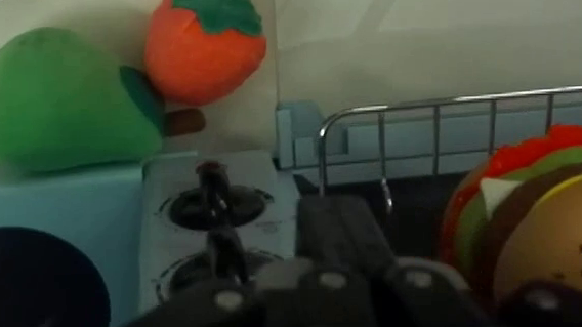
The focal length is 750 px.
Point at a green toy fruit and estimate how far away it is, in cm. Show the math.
Position in the image: (69, 115)
Opposite edges: (70, 31), (70, 168)
Size in pixels = 168 - 31 = 137 px
Physical size ~ 5.9 cm
Distance from the camera = focal length * physical size / size in pixels = 750 * 5.9 / 137 = 32.3 cm
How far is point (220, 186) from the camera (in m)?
0.28
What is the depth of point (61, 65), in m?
0.31
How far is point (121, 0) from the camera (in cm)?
34.8
